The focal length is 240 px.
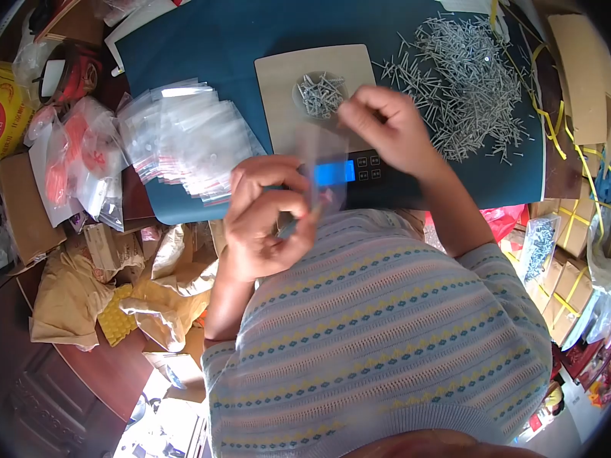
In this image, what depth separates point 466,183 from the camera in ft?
1.314

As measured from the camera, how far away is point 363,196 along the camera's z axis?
408 mm

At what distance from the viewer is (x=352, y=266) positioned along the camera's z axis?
211mm

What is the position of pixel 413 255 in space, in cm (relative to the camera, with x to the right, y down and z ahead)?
(10.1, 2.5, 20.1)

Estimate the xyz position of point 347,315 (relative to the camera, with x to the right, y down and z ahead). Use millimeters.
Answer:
(36, 73, 187)

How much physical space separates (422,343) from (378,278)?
0.070 meters

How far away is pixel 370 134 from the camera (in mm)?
193

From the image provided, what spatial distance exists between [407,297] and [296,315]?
0.098m

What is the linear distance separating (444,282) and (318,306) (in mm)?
117

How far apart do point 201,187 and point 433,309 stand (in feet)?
1.162

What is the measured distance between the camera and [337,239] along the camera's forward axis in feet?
0.882

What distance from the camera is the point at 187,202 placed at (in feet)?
1.185

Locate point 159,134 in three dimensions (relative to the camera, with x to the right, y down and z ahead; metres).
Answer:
(-0.238, -0.156, 0.307)

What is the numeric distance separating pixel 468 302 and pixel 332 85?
0.937 feet

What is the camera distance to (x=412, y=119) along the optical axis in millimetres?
182

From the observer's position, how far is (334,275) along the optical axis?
0.695 ft

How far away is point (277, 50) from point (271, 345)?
1.243 feet

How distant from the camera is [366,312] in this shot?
183 mm
